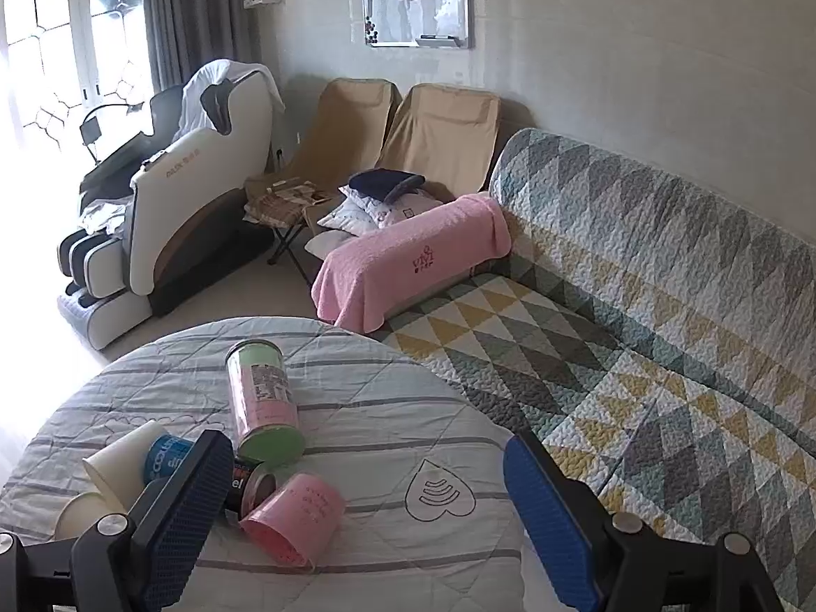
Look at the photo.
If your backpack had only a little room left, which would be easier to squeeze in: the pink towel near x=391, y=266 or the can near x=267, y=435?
the can
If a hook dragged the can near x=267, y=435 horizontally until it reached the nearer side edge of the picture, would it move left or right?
left
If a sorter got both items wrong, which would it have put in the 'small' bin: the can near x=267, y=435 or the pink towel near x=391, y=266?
the pink towel
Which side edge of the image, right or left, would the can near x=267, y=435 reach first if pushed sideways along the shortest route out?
left
